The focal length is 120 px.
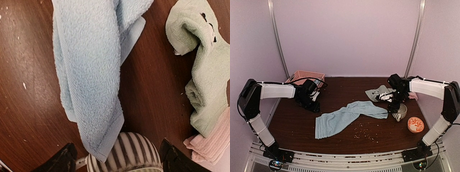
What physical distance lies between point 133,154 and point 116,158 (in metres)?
0.018

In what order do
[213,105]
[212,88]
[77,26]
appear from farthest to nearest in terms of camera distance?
[213,105] > [212,88] > [77,26]

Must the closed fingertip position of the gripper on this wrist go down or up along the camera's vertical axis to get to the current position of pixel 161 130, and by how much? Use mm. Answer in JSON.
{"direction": "down", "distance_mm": 25}

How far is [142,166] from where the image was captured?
0.109 m

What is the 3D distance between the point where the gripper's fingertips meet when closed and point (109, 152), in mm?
36

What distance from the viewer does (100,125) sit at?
102 millimetres

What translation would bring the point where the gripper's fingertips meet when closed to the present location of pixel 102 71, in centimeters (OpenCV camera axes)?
(-1.3, -6.5, 0.3)

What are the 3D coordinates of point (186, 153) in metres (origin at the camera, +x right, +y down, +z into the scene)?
(0.182, 0.178, 0.247)

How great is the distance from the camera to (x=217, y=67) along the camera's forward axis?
0.152 m

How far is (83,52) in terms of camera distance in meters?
0.092

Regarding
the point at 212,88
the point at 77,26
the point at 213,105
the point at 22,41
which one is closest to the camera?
the point at 77,26

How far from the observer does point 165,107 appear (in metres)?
0.181

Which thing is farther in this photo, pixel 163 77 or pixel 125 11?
pixel 163 77

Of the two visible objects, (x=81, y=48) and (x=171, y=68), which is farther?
(x=171, y=68)

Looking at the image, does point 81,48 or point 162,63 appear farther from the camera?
point 162,63

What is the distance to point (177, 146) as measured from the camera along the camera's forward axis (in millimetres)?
222

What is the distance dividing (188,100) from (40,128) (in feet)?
0.804

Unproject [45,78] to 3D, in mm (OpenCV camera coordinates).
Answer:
(-86, -8, 130)

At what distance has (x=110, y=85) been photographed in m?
0.099

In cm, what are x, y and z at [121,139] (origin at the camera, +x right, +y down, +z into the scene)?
(0.6, 6.8, 14.2)

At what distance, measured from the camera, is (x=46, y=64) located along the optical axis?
126 mm

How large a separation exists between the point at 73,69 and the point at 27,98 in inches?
3.74

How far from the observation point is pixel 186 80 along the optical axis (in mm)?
179

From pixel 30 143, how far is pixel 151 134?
20.4cm

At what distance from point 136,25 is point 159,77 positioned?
0.078 m

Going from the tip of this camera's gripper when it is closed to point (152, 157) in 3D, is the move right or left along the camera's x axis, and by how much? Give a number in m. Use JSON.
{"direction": "right", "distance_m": 0.040}

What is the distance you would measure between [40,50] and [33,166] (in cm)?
21.3
